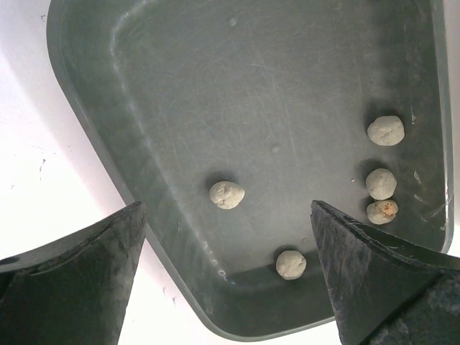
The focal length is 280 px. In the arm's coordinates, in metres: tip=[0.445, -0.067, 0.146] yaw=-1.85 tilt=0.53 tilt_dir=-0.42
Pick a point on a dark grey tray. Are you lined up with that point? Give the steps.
Dark grey tray: at (256, 93)
Spot straight below the gripper: (218, 147)
Gap right in the picture ≈ 0.035 m
Gap up in the picture ≈ 0.049 m
Picture right, in the arm's axes = (cos(yaw), sin(yaw)) = (cos(-1.85), sin(-1.85)) = (-0.276, -0.961)
Picture up, in the arm's axes = (-sin(yaw), cos(yaw)) = (0.961, -0.276)
Move = gap right × picture right + gap up × picture up = 0.035 × (-0.276, -0.961) + 0.049 × (0.961, -0.276) = (0.037, -0.047) m
Goal = tip + move = (0.445, -0.067) + (0.037, -0.047) = (0.482, -0.114) m
Length of the move = √(0.037² + (-0.047)²) = 0.060 m
Lined up (within 0.02 m)? 0.060 ≥ 0.02, so no
